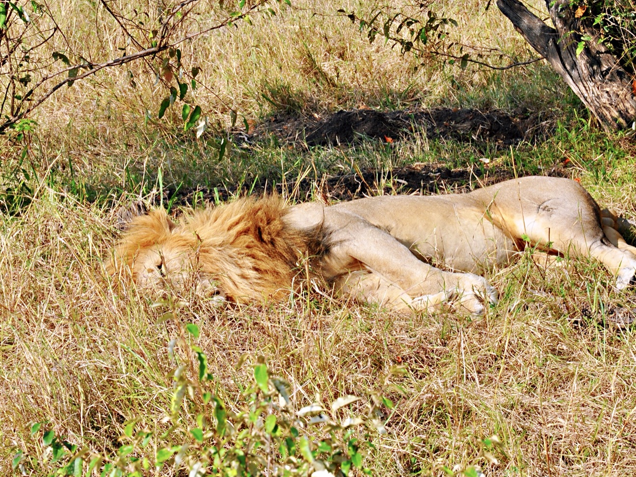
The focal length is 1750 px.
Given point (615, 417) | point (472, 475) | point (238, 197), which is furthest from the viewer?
point (238, 197)

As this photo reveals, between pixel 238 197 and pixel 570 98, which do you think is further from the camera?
pixel 570 98

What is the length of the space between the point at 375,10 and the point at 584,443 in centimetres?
1149

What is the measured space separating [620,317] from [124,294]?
7.22 ft

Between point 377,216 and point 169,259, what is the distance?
1.45 m

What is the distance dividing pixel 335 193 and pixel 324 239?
108 inches

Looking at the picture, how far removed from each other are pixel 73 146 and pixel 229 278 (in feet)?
19.5

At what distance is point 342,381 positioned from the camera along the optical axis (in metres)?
6.68

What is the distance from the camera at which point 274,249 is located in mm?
8459

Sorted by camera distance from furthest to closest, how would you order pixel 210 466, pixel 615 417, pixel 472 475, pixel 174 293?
pixel 174 293
pixel 615 417
pixel 210 466
pixel 472 475

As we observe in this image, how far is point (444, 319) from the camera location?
7.58m

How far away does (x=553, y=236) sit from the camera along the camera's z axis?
30.0 ft

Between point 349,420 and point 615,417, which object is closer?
point 349,420

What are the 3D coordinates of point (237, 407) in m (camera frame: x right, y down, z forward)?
(-0.29, 0.62, 6.40)

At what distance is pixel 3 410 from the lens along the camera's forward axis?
21.3 feet

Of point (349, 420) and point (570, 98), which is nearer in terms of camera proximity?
point (349, 420)

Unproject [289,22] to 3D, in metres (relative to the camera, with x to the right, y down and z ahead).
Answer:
(-0.28, -2.11, 17.07)

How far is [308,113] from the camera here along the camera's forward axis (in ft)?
50.1

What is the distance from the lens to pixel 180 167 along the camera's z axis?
503 inches

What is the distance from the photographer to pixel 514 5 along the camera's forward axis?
1282 centimetres

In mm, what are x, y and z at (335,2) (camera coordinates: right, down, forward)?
(179, -2435, 18029)

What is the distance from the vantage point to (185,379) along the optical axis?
4093mm

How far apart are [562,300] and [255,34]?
9.40m
